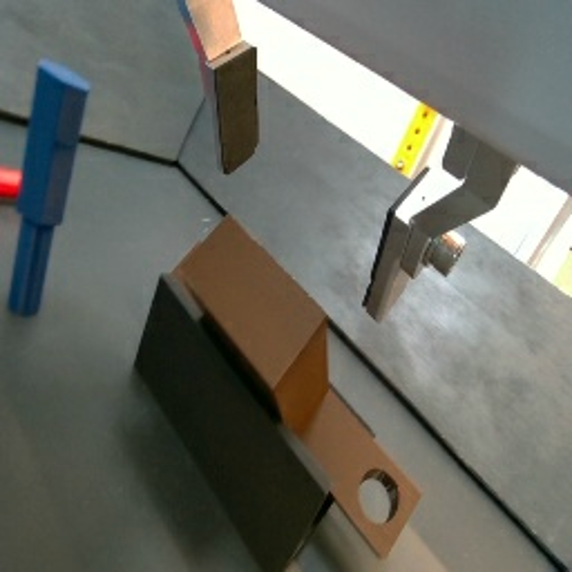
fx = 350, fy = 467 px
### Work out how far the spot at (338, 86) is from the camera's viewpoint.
~57.7 cm

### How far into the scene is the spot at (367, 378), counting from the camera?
~35.3 cm

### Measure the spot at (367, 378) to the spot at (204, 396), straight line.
~22.0 cm

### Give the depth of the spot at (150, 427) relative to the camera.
~18.3 cm

